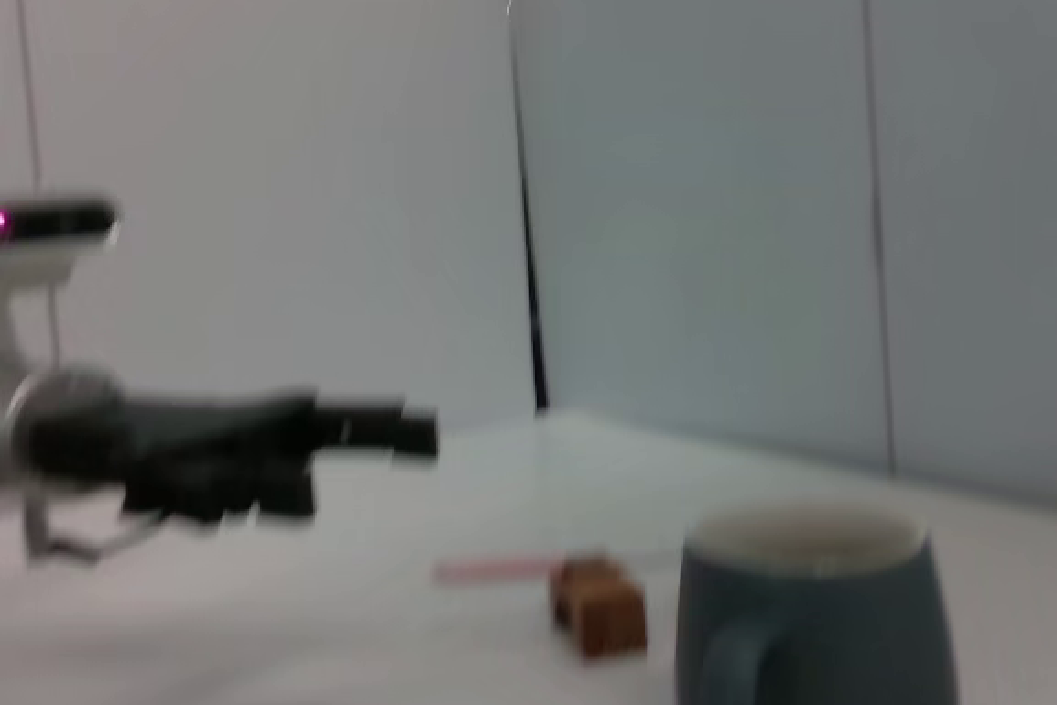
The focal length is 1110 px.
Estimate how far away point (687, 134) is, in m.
0.879
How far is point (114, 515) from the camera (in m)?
0.780
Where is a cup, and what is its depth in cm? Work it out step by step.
Position in the image: (812, 605)
Edge pixels: (678, 615), (944, 615)
Size in the image = 944 - 678 = 266 px
True size ~ 8.3 cm
Depth = focal length * true size / size in the image = 1110 * 8.3 / 266 = 34.6 cm
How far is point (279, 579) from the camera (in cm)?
61.8
